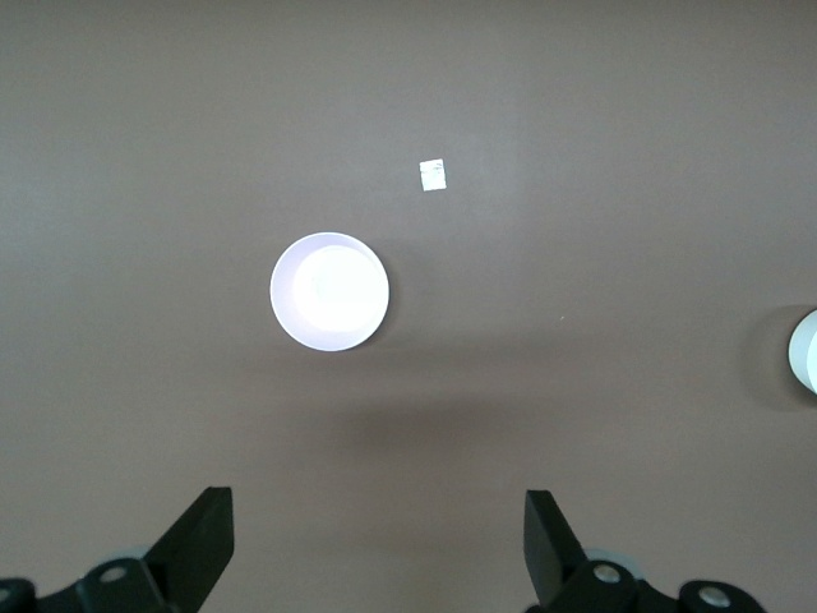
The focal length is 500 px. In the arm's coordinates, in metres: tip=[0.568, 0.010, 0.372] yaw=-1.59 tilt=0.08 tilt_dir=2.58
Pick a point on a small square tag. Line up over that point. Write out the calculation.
Small square tag: at (433, 174)
Going straight down, the gripper lands at: (417, 315)
Error right in the image: about 0.020 m
Error up in the image: about 0.147 m
Image right, in the arm's axes = (cos(yaw), sin(yaw)) = (cos(-1.59), sin(-1.59)) = (-0.019, -1.000)
Image up, in the arm's axes = (-sin(yaw), cos(yaw)) = (1.000, -0.019)
Move = error right * image right + error up * image up = 0.020 * (-0.019, -1.000) + 0.147 * (1.000, -0.019) = (0.147, -0.023) m
Target = tip + move = (0.568, 0.010) + (0.147, -0.023) = (0.715, -0.013) m
Distance to move = sqrt(0.147^2 + (-0.023)^2) = 0.149 m
Already lined up (within 0.02 m)? 0.149 >= 0.02, so no
